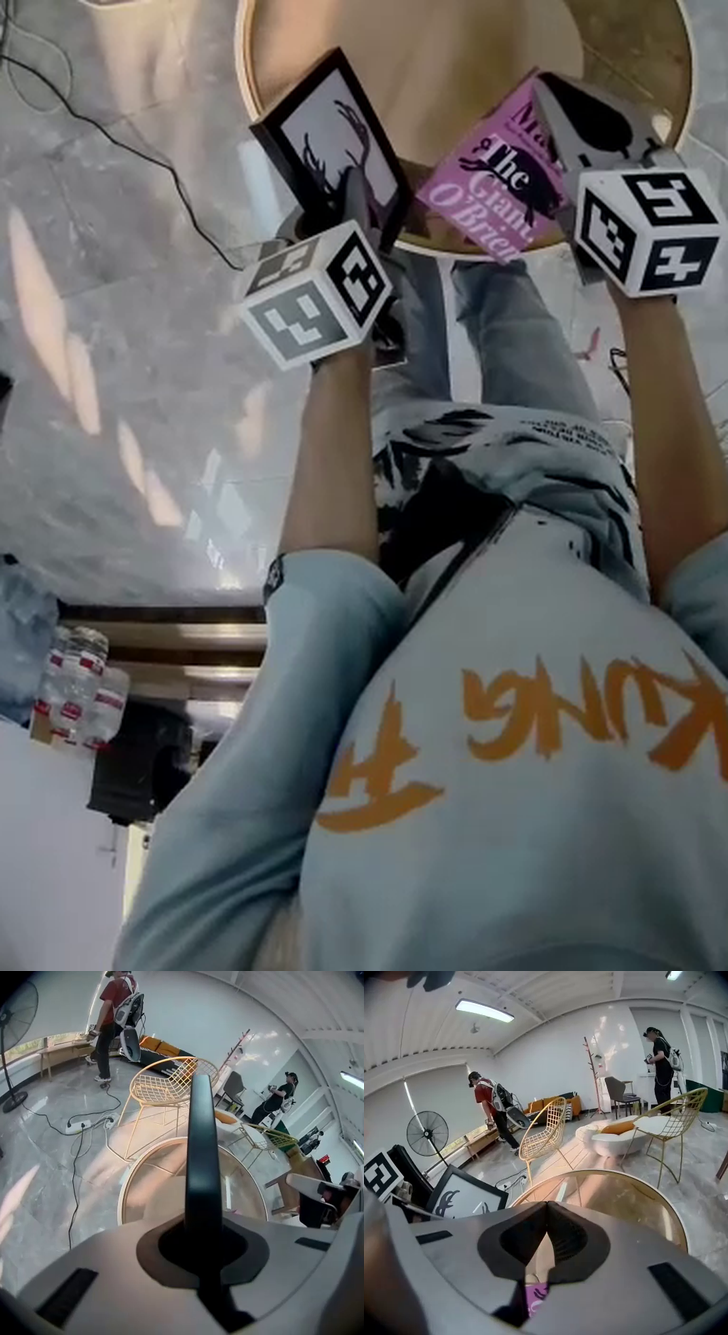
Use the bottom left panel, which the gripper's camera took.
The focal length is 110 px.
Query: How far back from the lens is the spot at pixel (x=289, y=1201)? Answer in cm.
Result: About 80.6 centimetres.
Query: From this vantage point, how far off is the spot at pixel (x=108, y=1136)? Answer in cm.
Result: About 84.1 centimetres.
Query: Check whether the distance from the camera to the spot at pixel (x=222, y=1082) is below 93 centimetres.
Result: No.
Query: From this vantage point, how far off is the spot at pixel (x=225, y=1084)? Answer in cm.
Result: About 171.6 centimetres.
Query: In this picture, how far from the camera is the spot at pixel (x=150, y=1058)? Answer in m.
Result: About 1.843 metres.
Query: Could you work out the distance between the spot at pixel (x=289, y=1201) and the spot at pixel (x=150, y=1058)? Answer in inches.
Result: About 132.6 inches.
